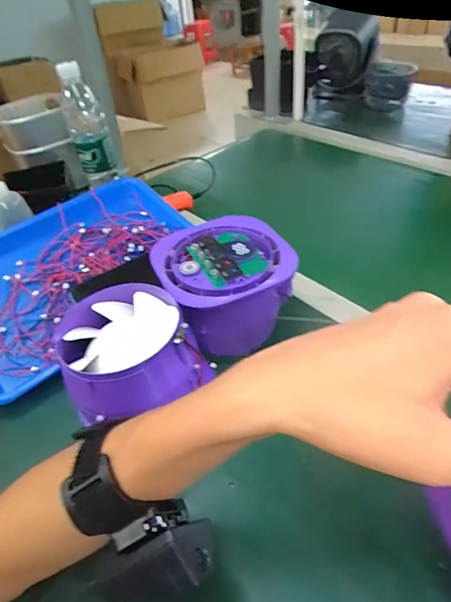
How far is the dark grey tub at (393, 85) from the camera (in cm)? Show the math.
Edge pixels: (364, 80), (413, 80)
Real size ≈ 12.1 cm
Size in the image = 413 − 364 = 49 px
Focal length ≈ 390 px
Distance from the camera = focal length × real size / size in the image = 390 × 12.1 / 49 = 96.3 cm
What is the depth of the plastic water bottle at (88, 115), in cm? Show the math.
Edge pixels: (67, 61), (105, 182)
Real size ≈ 21.6 cm
Size in the image = √((105 − 67)² + (182 − 61)²) = 127 px
Distance from the camera = focal length × real size / size in the image = 390 × 21.6 / 127 = 66.3 cm
